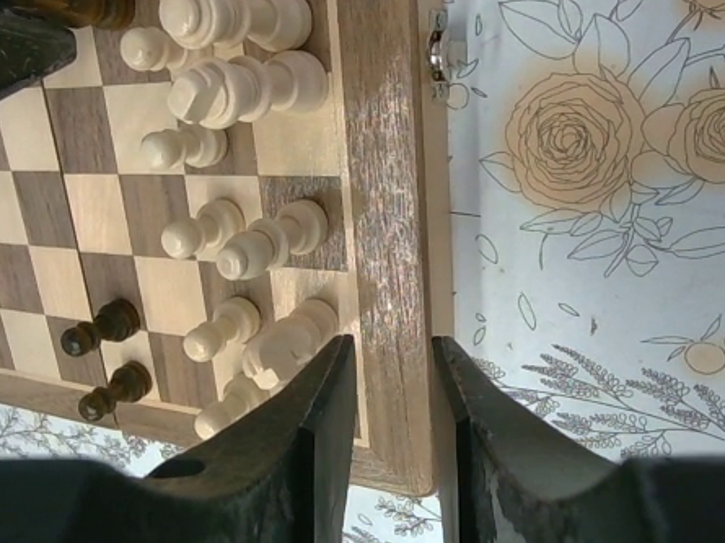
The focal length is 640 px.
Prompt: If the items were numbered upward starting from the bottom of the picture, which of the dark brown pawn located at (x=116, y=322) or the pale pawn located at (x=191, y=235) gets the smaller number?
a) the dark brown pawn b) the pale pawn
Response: a

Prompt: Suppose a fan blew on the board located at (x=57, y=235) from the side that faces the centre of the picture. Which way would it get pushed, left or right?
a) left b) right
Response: a

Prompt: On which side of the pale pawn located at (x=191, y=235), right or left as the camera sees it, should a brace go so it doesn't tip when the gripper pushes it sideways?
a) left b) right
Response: a

